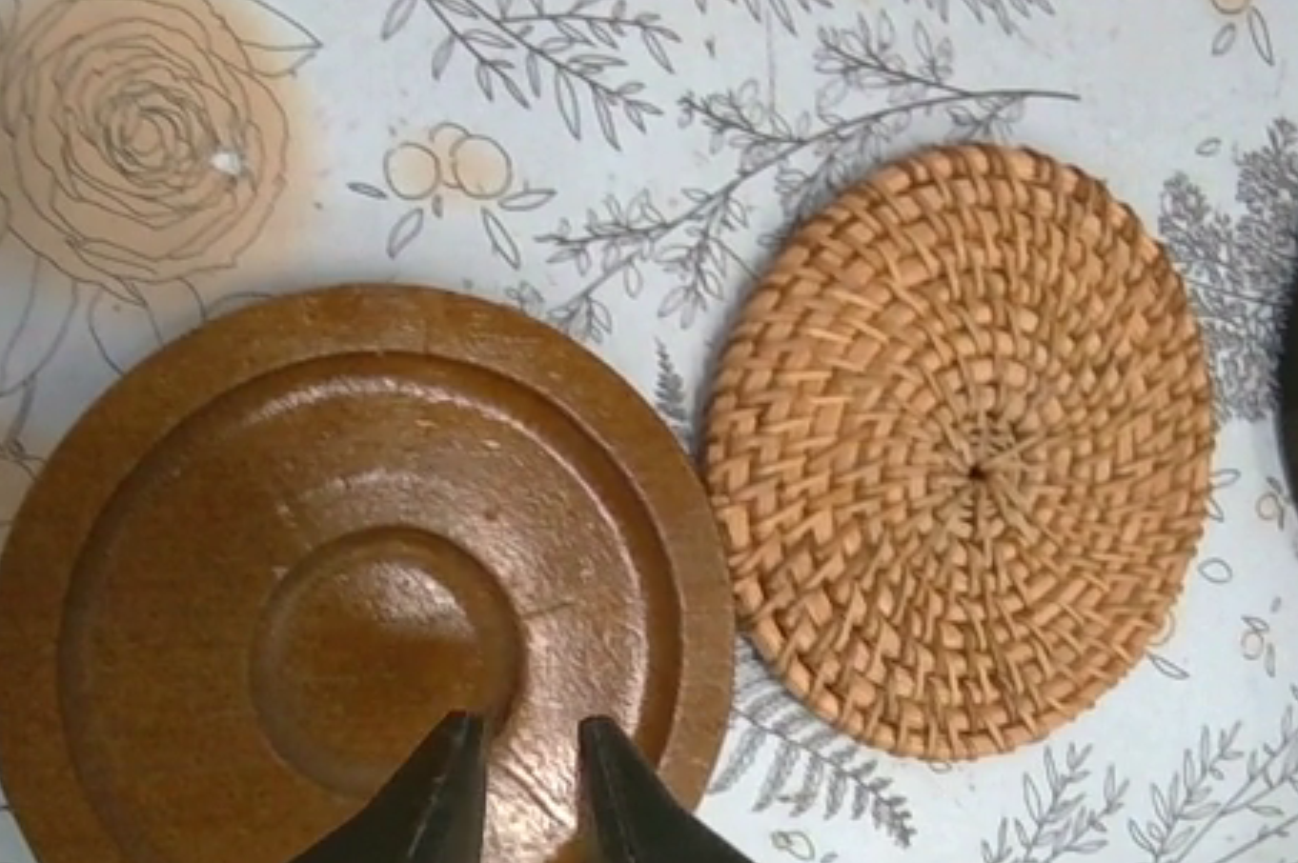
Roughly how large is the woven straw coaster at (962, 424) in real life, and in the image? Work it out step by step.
True span ≈ 10.5 cm
Edges: (896, 163), (1031, 738)
Span in pixels = √((1031 - 896)² + (738 - 163)²) = 591 px
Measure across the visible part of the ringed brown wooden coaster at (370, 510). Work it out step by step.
True span ≈ 10.7 cm
Edges: (0, 569), (728, 684)
Span in pixels = √((728 - 0)² + (684 - 569)²) = 737 px
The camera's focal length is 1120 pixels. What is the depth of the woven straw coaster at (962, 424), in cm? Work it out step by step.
Depth = focal length · true span / span in pixels = 1120 · 10.5 / 591 = 19.9 cm
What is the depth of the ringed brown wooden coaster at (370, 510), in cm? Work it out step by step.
Depth = focal length · true span / span in pixels = 1120 · 10.7 / 737 = 16.3 cm
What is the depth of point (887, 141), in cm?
18.6
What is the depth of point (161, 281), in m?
0.154
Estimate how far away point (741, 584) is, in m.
0.183
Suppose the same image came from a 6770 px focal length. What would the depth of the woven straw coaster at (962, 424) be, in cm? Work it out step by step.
Depth = focal length · true span / span in pixels = 6770 · 10.5 / 591 = 120.3 cm
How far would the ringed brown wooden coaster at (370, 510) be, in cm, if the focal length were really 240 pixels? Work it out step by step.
Depth = focal length · true span / span in pixels = 240 · 10.7 / 737 = 3.5 cm
